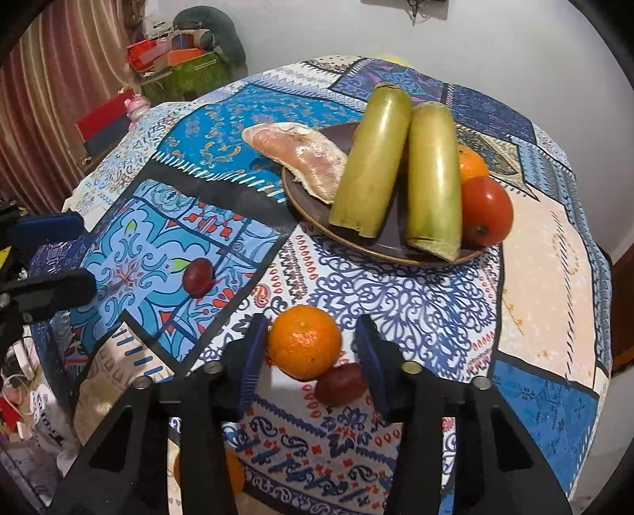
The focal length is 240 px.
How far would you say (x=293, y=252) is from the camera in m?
0.169

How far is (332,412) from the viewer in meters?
0.108

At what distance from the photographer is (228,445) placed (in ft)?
0.320

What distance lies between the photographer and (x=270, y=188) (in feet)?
0.656

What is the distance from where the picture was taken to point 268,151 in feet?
0.627

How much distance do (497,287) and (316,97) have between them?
1.250 ft

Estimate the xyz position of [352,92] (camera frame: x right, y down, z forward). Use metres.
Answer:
(0.077, -0.304, 0.358)

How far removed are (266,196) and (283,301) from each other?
9.4 centimetres

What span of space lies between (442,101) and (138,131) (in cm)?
55.8

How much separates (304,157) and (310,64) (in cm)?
37.3

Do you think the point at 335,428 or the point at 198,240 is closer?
the point at 335,428

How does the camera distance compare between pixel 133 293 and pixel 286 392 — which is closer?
pixel 286 392

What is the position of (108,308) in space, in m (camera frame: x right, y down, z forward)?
(-0.153, 0.035, 0.137)

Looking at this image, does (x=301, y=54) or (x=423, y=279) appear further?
(x=301, y=54)

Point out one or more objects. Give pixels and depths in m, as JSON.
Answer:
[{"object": "brown plate", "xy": [357, 241], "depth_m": 0.153}, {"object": "pomelo wedge", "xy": [300, 157], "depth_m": 0.190}, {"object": "green box", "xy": [186, 75], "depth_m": 0.931}, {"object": "red tomato", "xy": [486, 209], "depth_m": 0.125}, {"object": "dark red fruit", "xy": [341, 383], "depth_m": 0.106}]

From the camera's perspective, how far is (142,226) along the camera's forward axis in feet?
0.601

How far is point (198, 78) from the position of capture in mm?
1004

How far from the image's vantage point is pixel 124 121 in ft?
2.033
